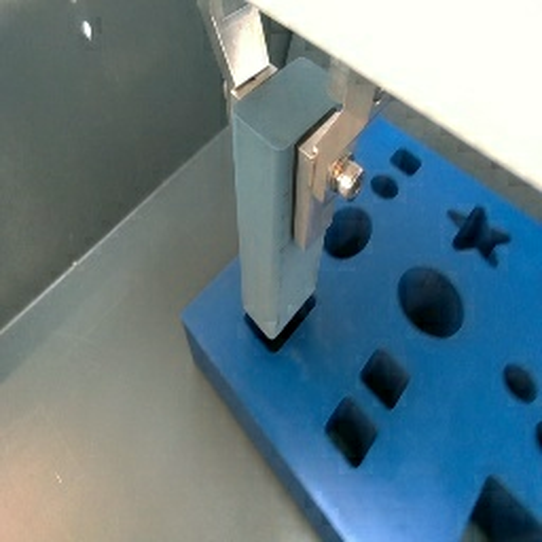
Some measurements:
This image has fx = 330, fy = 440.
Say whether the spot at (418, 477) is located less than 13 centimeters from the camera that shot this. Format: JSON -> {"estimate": false}
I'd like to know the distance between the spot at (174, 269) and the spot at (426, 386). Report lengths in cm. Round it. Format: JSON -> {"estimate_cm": 20}
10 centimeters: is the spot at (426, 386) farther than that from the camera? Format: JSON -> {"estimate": true}
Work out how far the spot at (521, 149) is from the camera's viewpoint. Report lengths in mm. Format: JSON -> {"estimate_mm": 60}
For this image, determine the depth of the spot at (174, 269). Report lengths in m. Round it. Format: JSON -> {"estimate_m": 0.29}
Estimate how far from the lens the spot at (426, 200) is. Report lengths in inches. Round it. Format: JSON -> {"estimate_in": 10}
